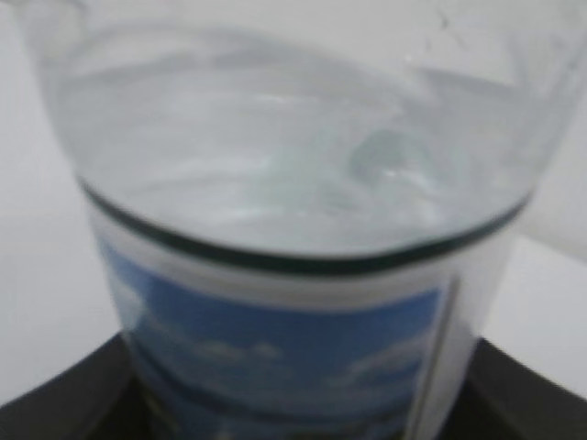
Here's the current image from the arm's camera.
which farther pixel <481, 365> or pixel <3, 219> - Pixel <3, 219>
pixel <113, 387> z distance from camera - 7 cm
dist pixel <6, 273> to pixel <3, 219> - 5 cm
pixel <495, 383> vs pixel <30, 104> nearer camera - Pixel <495, 383>
